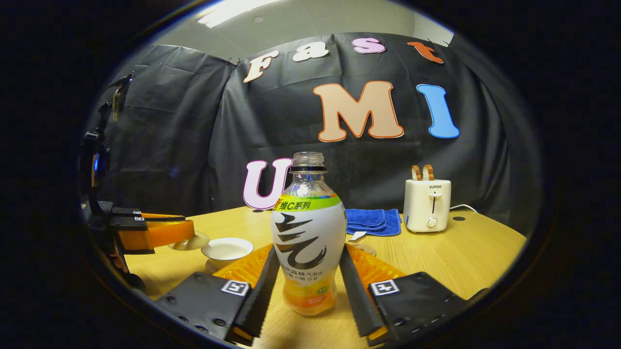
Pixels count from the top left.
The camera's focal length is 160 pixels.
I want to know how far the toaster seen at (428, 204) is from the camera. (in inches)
12.6 inches
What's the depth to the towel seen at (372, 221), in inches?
18.0 inches
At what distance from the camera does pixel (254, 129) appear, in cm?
86.6 centimetres
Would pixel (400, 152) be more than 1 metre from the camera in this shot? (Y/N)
N
